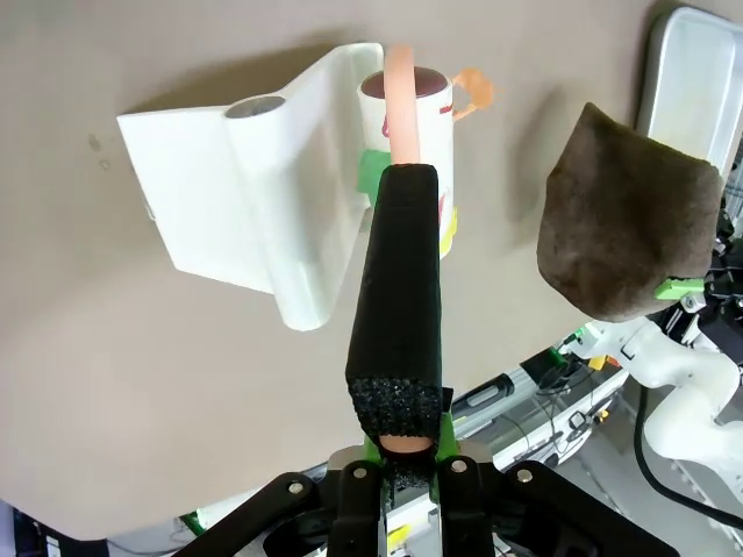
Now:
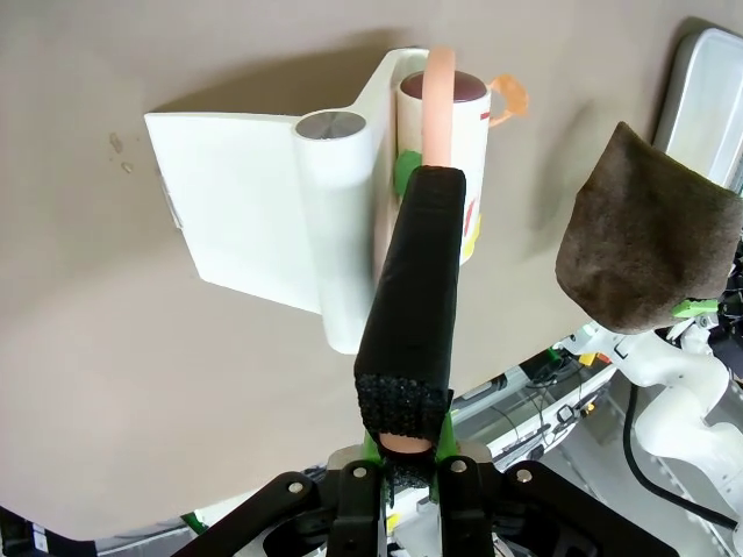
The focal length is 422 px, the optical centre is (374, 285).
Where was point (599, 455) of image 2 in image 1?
[620, 465]
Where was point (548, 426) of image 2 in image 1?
[560, 433]
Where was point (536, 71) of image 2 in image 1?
[494, 59]
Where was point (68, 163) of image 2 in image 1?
[54, 162]
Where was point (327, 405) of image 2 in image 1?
[315, 402]
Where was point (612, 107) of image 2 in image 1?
[583, 93]
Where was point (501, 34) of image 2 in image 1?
[452, 25]
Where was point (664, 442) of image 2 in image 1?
[674, 443]
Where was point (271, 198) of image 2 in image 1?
[221, 182]
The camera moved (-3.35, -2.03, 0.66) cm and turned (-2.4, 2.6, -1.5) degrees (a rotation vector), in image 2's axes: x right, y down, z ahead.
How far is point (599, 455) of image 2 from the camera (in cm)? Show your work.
Same point in image 1: (620, 465)
Lens distortion: too large to triangulate
Depth ≈ 269.5 cm
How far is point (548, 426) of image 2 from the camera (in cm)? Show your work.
Same point in image 1: (560, 433)
Lens distortion: too large to triangulate
Depth ≈ 109.8 cm
